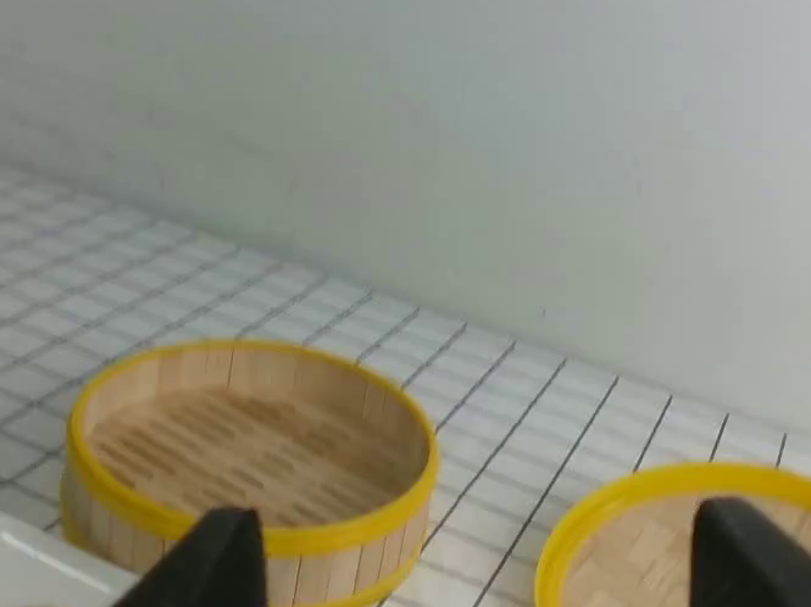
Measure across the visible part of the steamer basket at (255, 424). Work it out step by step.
Actual size ≈ 22.5 cm
Opposite edges: (78, 402), (423, 537)
Size in pixels = sqrt((423 - 78)^2 + (537 - 402)^2) = 370 px
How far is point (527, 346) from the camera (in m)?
1.001
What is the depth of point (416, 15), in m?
0.941
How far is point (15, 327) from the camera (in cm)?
87.5
